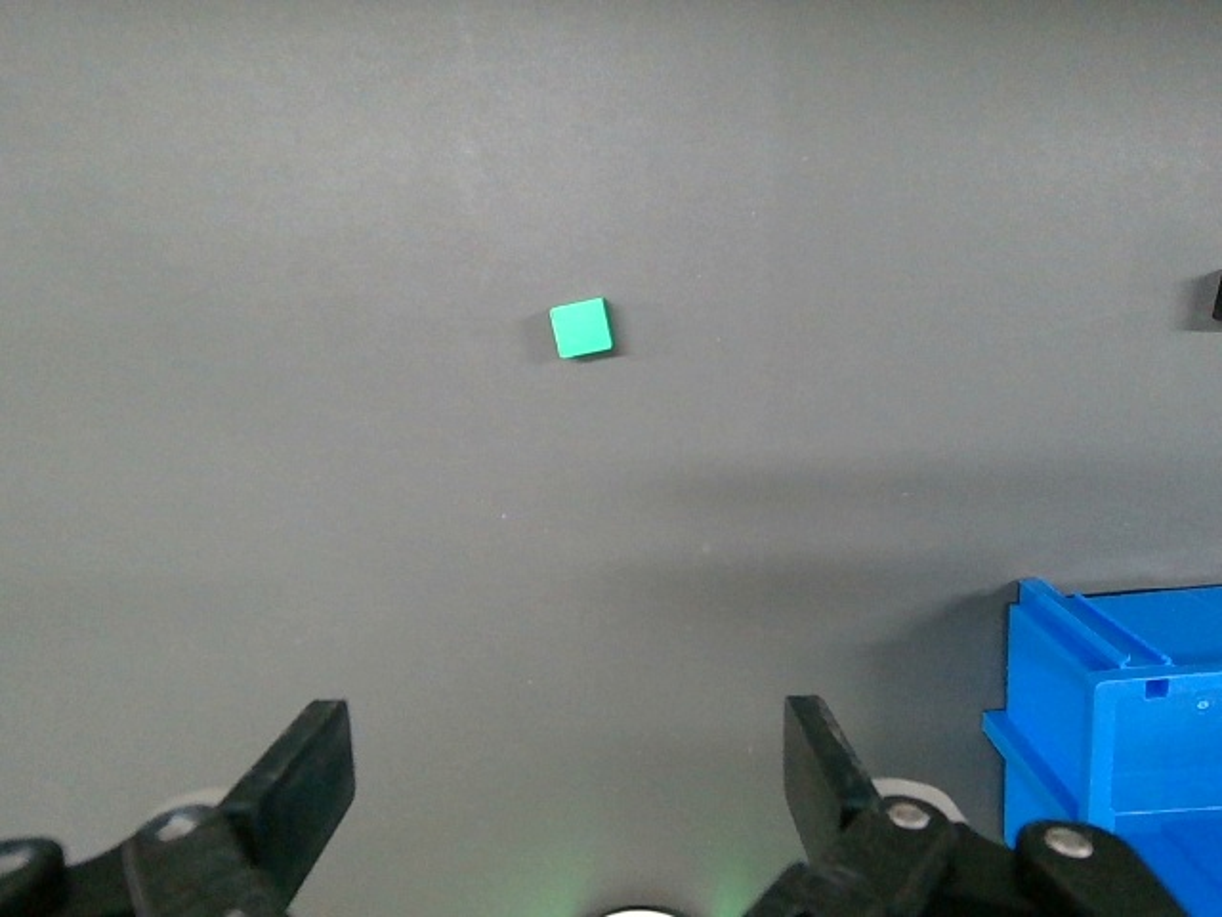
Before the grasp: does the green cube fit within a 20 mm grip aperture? no
